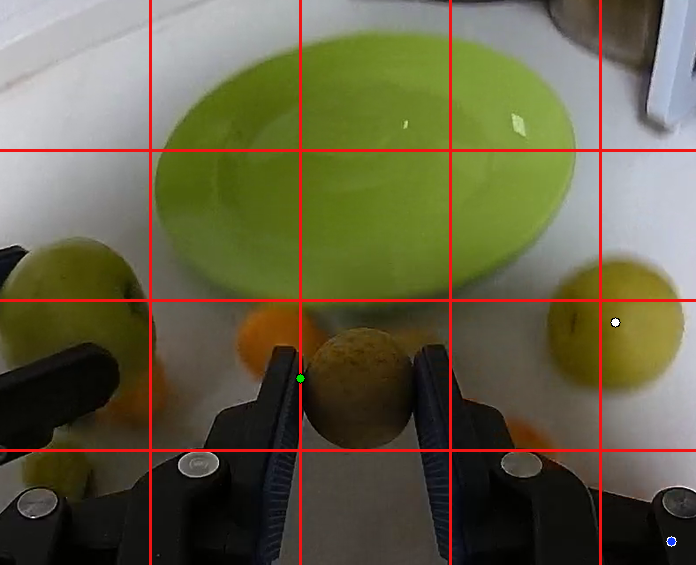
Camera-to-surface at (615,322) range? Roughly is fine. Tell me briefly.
Around 0.16 metres.
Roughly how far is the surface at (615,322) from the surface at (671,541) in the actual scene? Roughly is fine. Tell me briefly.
Best guess: 0.11 metres.
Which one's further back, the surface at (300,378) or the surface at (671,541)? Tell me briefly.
the surface at (300,378)
